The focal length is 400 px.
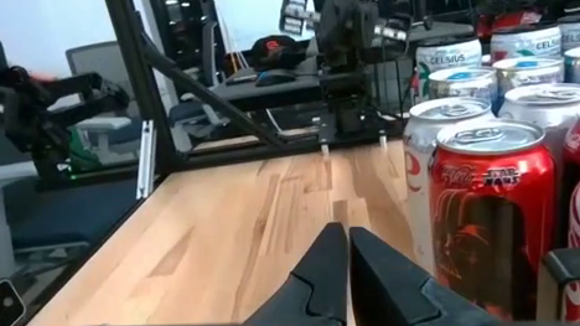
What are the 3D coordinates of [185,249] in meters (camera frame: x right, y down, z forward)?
(-0.128, 0.107, 0.504)

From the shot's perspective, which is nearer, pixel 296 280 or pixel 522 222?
pixel 296 280

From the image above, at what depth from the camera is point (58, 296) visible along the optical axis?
18.00 inches

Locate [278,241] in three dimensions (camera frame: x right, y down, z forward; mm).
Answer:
(-13, 93, 478)

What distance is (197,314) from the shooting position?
0.379 meters

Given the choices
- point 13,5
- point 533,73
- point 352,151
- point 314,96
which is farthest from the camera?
point 13,5

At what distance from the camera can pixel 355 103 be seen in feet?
2.413

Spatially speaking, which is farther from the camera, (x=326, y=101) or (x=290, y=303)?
(x=326, y=101)

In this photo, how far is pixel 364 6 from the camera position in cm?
52.6

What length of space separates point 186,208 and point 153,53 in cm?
29.5

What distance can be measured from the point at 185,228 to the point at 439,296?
1.733 feet

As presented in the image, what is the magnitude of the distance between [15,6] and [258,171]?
2654 millimetres

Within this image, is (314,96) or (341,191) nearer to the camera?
(341,191)

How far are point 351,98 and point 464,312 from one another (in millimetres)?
693

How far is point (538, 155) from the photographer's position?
18.2 cm

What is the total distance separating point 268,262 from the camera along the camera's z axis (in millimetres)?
439

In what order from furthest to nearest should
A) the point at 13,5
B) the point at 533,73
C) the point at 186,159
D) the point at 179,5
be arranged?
the point at 179,5, the point at 13,5, the point at 186,159, the point at 533,73

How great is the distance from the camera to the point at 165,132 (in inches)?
30.72

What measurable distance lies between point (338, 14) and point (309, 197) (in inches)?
9.90

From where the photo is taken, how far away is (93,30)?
10.825 feet

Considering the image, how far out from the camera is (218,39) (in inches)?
130.38

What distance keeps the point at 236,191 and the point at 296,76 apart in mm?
644

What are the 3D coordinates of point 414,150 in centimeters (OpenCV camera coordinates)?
(8.5, -0.8, 26.7)
